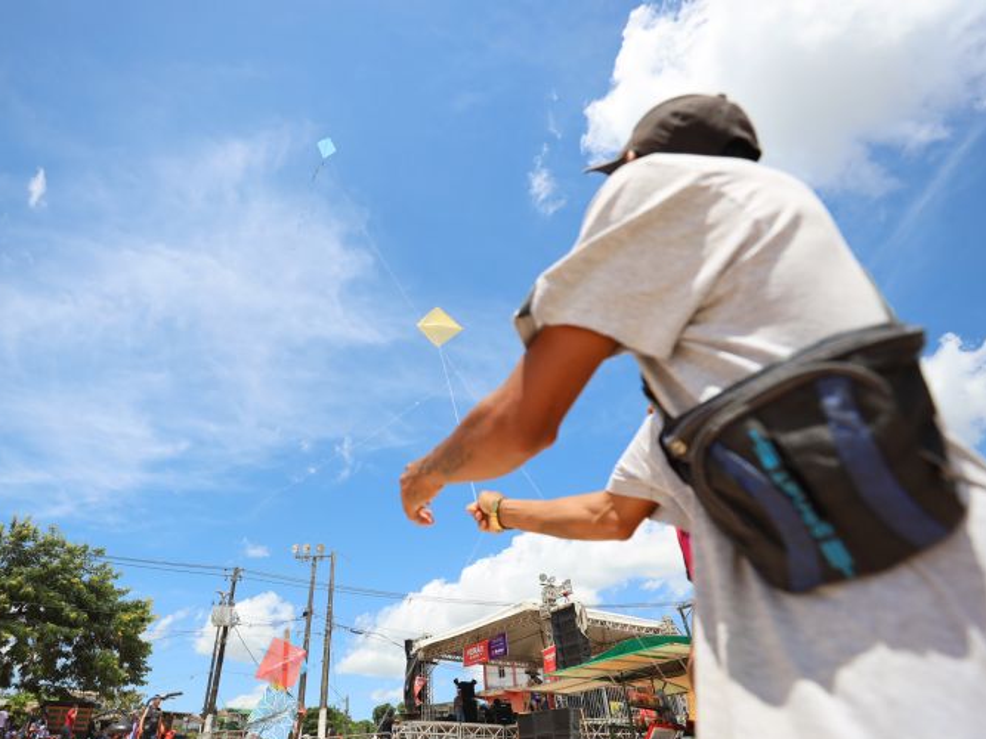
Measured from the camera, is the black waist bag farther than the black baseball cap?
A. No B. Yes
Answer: A.
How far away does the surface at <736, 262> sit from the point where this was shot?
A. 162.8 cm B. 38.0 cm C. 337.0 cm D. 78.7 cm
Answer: D.
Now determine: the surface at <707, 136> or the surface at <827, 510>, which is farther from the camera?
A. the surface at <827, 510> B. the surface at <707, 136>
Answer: B.
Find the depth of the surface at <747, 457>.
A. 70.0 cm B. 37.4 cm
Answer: A.
